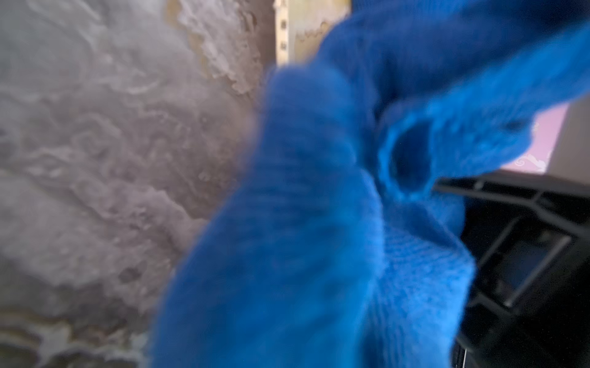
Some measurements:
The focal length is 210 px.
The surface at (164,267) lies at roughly 6 cm from the camera.
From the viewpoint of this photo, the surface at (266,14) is 7 cm away.
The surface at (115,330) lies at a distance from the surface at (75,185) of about 4 cm.
